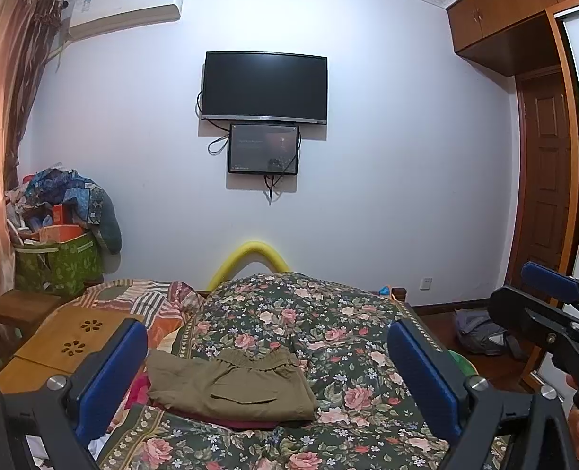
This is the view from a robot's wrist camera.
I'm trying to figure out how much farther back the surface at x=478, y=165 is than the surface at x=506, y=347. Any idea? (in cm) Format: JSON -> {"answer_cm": 51.8}
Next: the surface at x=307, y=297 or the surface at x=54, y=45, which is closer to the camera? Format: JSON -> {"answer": "surface at x=307, y=297"}
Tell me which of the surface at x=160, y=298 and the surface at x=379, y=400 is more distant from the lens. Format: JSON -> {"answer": "surface at x=160, y=298"}
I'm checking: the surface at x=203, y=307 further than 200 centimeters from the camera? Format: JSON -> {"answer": false}
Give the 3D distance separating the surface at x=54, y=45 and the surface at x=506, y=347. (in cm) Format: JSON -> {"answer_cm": 378.1}
